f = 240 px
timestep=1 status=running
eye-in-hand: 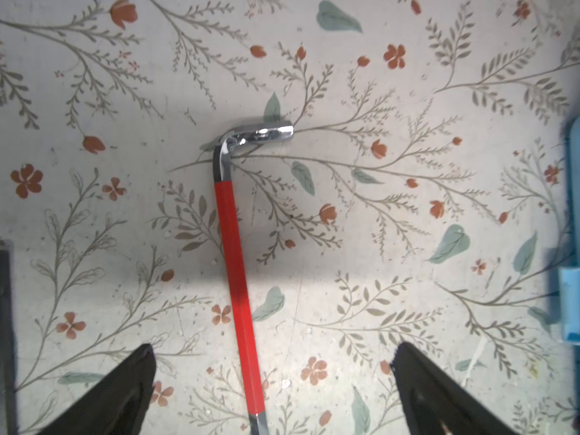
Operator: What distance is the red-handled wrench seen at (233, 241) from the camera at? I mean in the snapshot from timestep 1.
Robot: ~13.9 cm
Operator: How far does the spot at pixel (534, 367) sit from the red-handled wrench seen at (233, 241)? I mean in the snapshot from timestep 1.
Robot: ~23.1 cm
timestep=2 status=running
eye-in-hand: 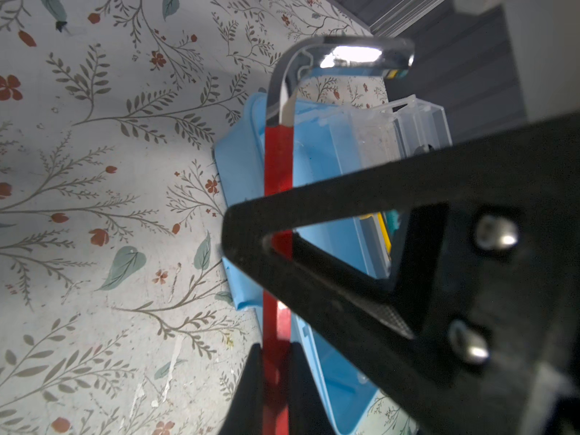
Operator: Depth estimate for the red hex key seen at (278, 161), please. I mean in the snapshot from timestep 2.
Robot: ~8.3 cm
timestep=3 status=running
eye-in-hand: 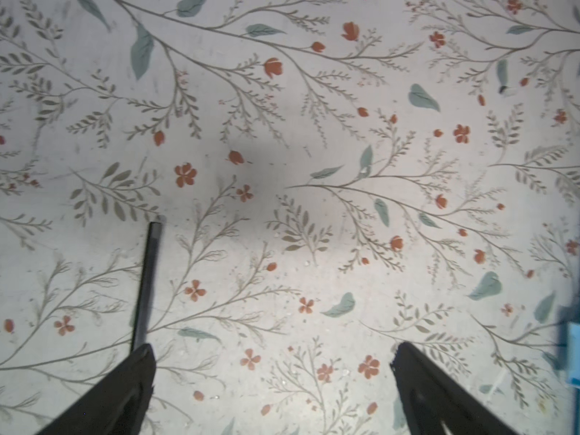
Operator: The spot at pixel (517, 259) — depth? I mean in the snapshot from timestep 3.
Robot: ~22.8 cm
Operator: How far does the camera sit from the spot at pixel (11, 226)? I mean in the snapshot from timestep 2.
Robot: ~13.3 cm
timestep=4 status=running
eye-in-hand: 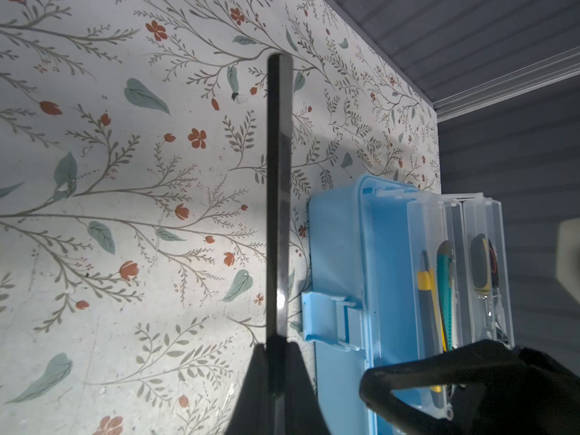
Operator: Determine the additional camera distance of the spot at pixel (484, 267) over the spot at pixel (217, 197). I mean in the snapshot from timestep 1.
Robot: ~4.2 cm
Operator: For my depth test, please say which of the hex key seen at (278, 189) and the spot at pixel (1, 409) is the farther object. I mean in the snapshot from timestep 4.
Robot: The spot at pixel (1, 409)
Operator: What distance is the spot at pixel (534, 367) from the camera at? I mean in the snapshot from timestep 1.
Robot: ~18.7 cm
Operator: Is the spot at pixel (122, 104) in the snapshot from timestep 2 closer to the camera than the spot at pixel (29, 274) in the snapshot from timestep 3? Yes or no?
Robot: No
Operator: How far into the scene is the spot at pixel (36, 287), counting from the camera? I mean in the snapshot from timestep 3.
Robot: ~15.4 cm
